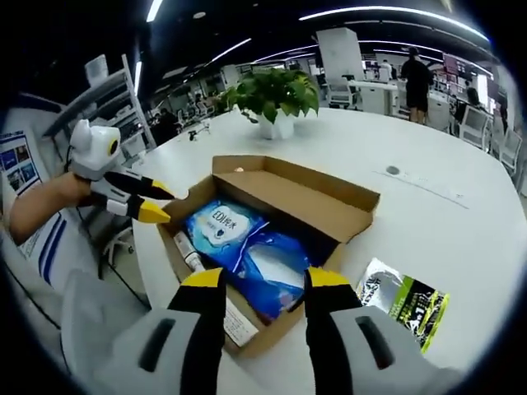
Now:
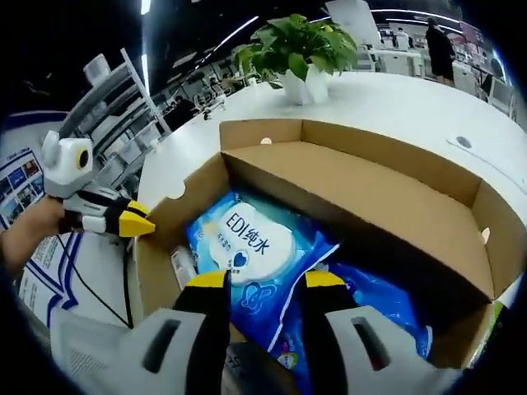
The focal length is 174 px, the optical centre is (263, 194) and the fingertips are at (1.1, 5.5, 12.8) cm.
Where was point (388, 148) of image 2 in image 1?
[317, 178]
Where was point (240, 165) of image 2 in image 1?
[223, 184]
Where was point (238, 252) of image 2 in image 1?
[219, 229]
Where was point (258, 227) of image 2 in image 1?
[231, 217]
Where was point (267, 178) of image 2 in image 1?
[240, 193]
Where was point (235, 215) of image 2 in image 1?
[218, 211]
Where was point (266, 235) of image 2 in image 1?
[235, 220]
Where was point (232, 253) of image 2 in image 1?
[216, 230]
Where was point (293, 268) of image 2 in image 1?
[247, 233]
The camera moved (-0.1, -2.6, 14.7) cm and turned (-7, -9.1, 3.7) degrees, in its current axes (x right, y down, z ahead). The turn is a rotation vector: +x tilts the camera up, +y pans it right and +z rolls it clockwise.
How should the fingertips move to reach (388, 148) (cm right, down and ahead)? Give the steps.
Same point in image 1: (317, 178)
Lens distortion: too large to triangulate
Estimated depth ≈ 17.3 cm
Right of the camera ≈ 15.7 cm
Down from the camera ≈ -5.8 cm
Offset = (right, down, depth) - fingertips = (15.7, -5.8, 17.3) - (1.1, 5.5, 12.8) = (14.6, -11.3, 4.5) cm
If I closed now, would that point be between the fingertips? no
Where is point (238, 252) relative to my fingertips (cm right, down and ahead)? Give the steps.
Same point in image 1: (219, 229)
Lens distortion: small
With the camera's turn undone = (219, 229) rotated by (7, 9.1, -3.7) degrees = (250, 208)
Parallax in y = 208 - 252 = -44 px
Pixels from centre = 208 - 194 = 14 px
Depth = (focal length * move down - pixels from centre * move ahead) / parallax = (174 * (-2.6) - 14 * 14.7) / (-44) = (-452.4 - 205.8) / (-44) = -658.2 / (-44) = 15.0 cm
Right of the camera ≈ -2.3 cm
Down from the camera ≈ 5.2 cm
Offset = (right, down, depth) - fingertips = (-2.3, 5.2, 15.0) - (1.1, 5.5, 12.8) = (-3.4, -0.3, 2.2) cm
If I closed now, would that point be between the fingertips? no
